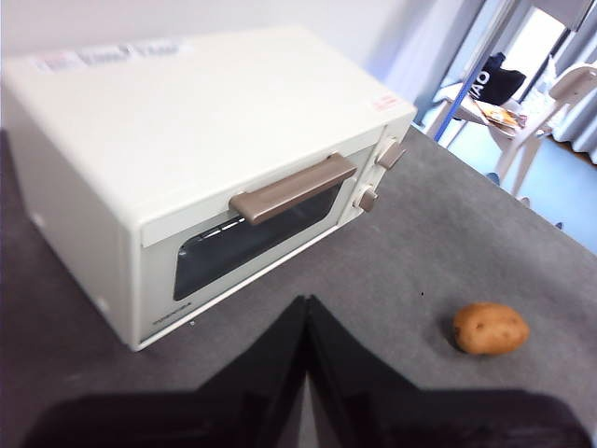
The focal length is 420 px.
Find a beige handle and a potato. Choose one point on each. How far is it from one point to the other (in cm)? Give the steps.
Beige handle: pixel (257, 205), depth ~ 33.2 cm
Potato: pixel (488, 329), depth ~ 50.0 cm
Difference in the image plane ~ 28.7 cm
Depth difference = 50.0 - 33.2 = 16.8 cm
Distance = sqrt(difference in the image plane**2 + depth difference**2) = sqrt(28.7**2 + 16.8**2) = 33.3 cm
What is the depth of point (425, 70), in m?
1.496
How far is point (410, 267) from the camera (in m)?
0.607
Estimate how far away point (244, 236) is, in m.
0.405
